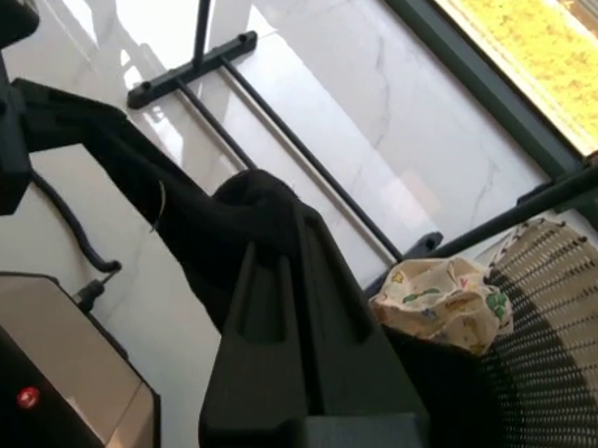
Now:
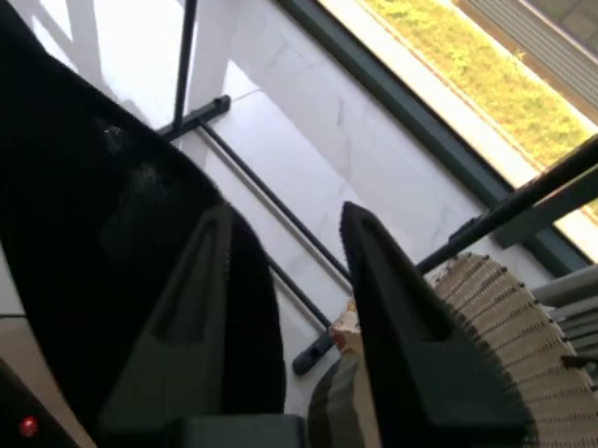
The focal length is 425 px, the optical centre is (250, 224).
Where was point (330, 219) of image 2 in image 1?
[365, 174]
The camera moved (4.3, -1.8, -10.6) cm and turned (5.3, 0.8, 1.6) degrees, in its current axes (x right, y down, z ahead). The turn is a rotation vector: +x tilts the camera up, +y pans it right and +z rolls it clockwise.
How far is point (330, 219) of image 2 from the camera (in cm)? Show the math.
Same point in image 1: (365, 174)
Lens distortion: small
Without the rotation = (365, 174) rotated by (-5.3, -0.8, -1.6) degrees = (357, 211)
Parallax in x = 357 - 330 = 27 px
Pixels from centre = 357 - 250 = 107 px
Depth = (focal length · move right - pixels from centre · move ahead) / parallax = (425 · 4.3 - 107 · (-10.6)) / 27 = (1827.5 - (-1134.2)) / 27 = 2961.7 / 27 = 109.7 cm
